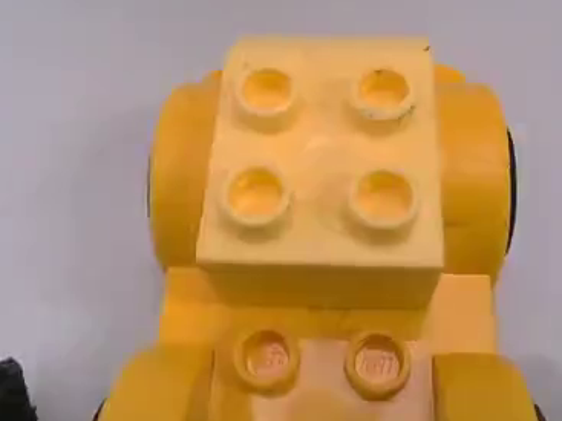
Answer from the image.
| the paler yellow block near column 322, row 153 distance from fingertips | 3.9cm |
